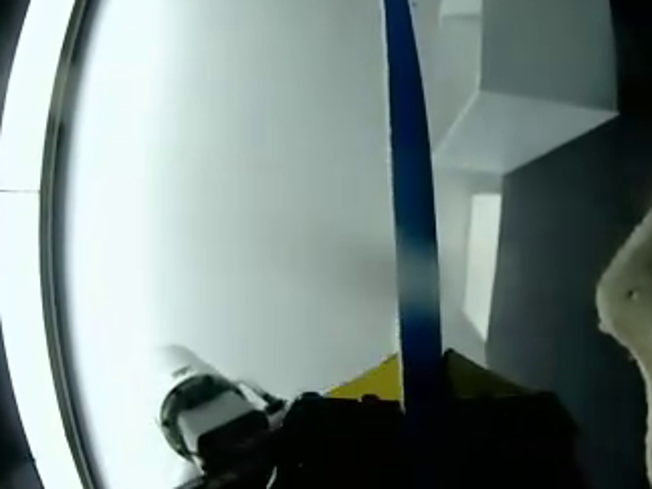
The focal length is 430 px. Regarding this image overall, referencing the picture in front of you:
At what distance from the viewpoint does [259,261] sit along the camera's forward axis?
1.70m

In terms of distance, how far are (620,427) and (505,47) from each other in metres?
0.35

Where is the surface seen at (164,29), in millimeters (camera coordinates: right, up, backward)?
(-794, 932, -1687)

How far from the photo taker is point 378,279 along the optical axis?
64.76 inches

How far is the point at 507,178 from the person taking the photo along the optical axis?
26.22 inches

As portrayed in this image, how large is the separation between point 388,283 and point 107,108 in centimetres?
149.4

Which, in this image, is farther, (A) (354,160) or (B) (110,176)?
(B) (110,176)

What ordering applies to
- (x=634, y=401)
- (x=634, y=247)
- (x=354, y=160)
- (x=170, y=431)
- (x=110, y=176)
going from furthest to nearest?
(x=110, y=176), (x=354, y=160), (x=170, y=431), (x=634, y=401), (x=634, y=247)

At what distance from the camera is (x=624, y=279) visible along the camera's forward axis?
16.9 cm

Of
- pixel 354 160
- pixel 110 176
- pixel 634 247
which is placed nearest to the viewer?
pixel 634 247

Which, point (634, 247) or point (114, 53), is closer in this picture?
point (634, 247)

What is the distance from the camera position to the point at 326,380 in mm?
1713

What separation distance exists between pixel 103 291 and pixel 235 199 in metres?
0.82

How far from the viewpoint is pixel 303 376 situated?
1.72m

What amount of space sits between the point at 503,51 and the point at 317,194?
1334 mm

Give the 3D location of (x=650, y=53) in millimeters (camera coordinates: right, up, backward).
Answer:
(260, 157, -249)

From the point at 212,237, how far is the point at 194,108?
53.8 cm

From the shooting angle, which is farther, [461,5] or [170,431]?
[461,5]

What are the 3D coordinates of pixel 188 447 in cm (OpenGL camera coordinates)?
(-12.3, -16.8, -31.8)

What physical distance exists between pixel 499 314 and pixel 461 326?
99.4 cm

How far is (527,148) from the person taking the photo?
1.604ft

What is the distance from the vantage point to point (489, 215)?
1252 millimetres

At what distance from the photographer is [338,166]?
1.63 metres
